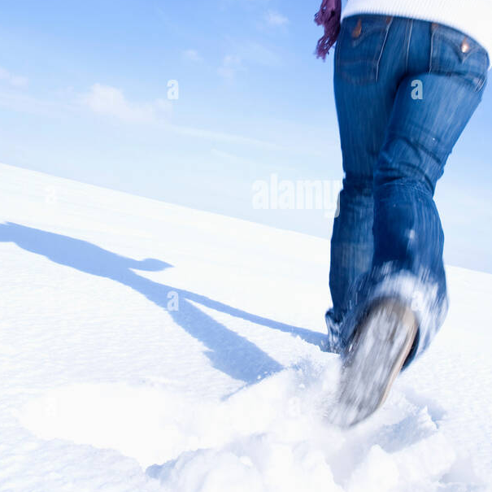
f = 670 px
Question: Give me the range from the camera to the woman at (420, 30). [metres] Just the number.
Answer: 1.55

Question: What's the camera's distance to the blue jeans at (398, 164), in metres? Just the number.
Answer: 1.49

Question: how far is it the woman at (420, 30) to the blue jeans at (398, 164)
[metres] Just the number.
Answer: 0.33

